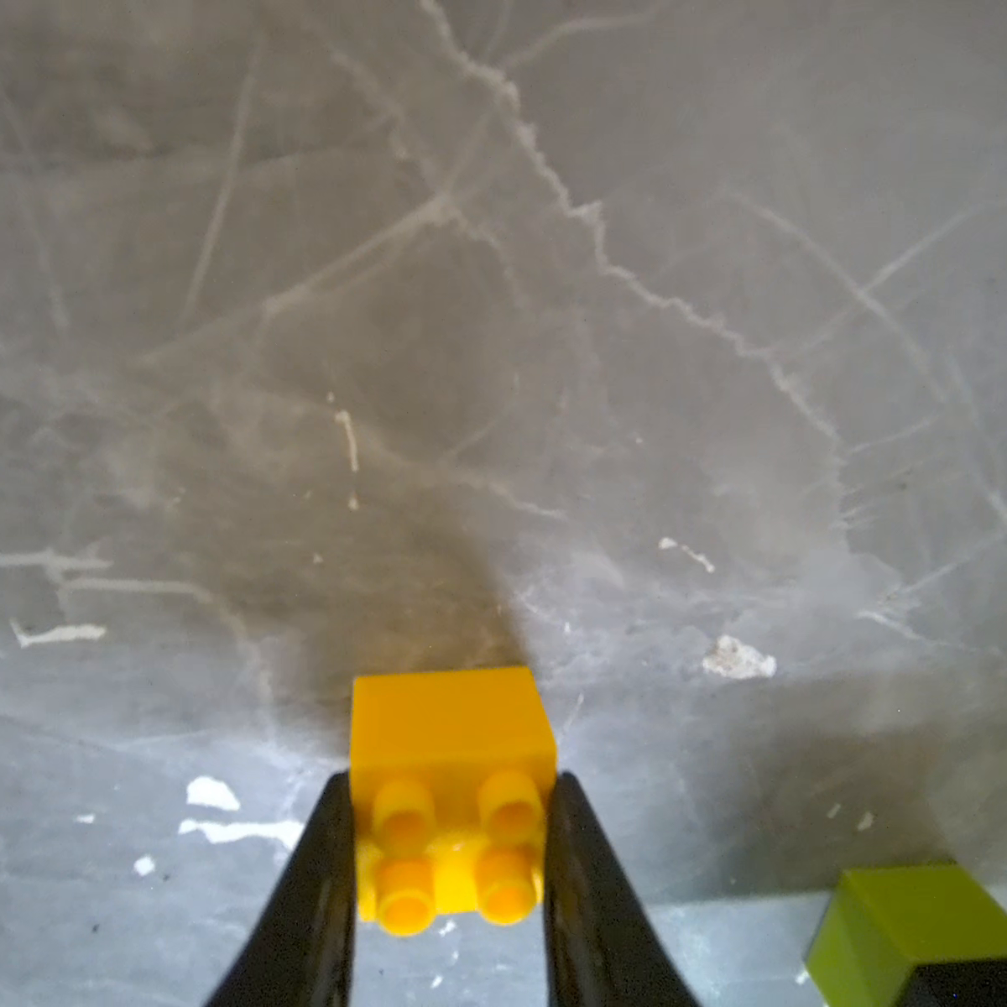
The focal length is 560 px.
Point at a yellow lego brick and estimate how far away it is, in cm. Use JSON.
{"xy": [454, 749], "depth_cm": 8.7}
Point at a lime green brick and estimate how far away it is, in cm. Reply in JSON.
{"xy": [907, 917], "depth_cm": 12.1}
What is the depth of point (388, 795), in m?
0.084
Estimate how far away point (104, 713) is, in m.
0.096
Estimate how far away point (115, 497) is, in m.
0.084
